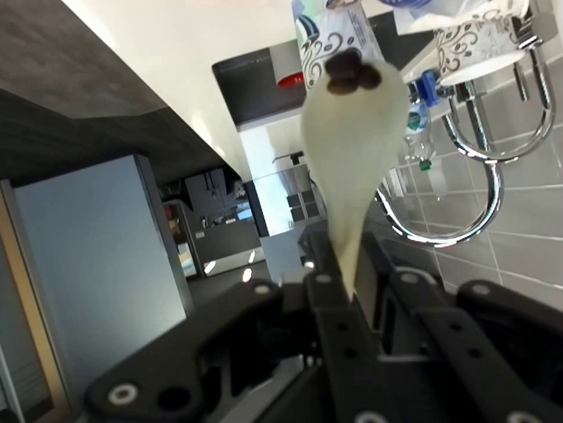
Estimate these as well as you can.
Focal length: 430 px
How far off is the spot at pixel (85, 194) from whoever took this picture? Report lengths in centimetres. about 511.4 centimetres
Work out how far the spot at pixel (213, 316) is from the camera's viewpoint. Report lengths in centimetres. about 10.5 centimetres
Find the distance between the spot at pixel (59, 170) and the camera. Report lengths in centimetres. about 513.7 centimetres
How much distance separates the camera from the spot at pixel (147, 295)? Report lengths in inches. about 203.9 inches
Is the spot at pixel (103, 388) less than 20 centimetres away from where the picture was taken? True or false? true
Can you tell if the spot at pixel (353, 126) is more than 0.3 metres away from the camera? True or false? false
